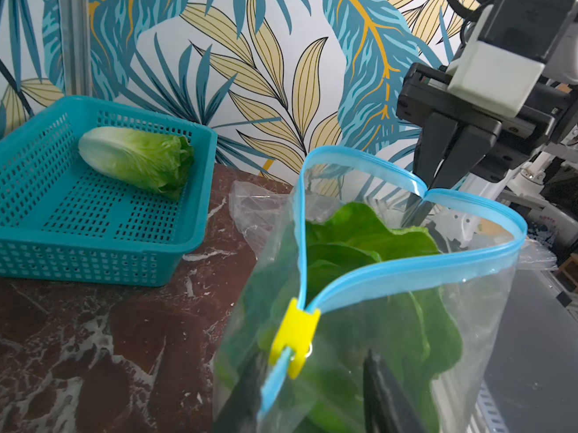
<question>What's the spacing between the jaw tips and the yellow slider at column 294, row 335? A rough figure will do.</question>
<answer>2 centimetres</answer>
